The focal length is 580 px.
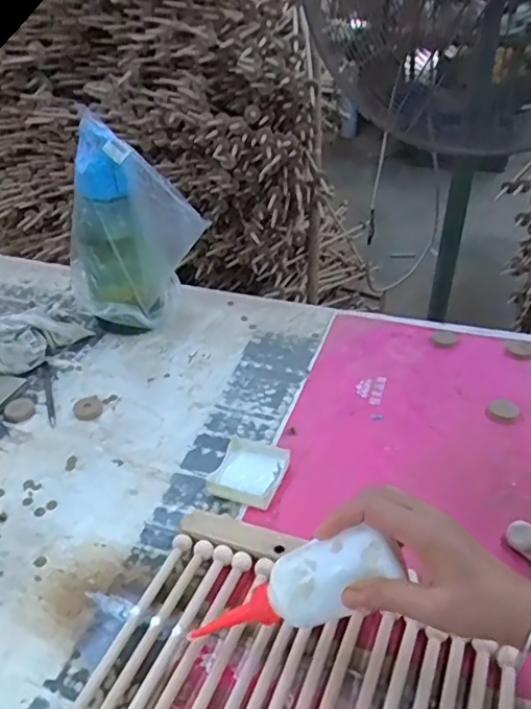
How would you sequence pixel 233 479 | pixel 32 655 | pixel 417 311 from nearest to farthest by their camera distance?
pixel 32 655, pixel 233 479, pixel 417 311

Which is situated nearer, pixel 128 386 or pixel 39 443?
pixel 39 443

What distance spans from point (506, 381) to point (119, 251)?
534 mm

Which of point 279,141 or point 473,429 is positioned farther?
point 279,141

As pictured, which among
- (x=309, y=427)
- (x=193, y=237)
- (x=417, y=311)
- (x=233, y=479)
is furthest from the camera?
(x=417, y=311)

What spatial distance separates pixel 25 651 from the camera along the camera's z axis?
1.606 feet

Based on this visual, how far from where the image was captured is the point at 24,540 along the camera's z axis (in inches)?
22.91

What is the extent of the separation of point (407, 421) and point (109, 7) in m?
1.134

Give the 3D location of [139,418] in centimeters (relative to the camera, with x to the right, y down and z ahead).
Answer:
(-15.7, 7.9, 72.3)

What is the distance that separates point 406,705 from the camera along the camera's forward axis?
449mm

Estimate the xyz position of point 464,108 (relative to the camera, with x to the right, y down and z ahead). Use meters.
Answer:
(0.419, -0.517, 1.224)

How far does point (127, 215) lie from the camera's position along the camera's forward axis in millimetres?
784

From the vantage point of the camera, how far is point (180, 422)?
0.717 m

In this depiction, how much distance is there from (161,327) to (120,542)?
0.361 m

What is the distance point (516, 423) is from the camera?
691mm

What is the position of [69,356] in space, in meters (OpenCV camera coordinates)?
(-0.279, 0.003, 0.829)

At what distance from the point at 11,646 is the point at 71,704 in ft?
0.256

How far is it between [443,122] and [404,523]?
93.5cm

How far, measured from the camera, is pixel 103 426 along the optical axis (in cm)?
71.1

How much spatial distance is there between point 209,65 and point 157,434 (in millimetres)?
918

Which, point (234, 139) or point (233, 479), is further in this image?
point (234, 139)

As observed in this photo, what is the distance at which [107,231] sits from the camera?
0.769 meters

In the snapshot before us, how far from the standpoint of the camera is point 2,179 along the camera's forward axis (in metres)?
1.459
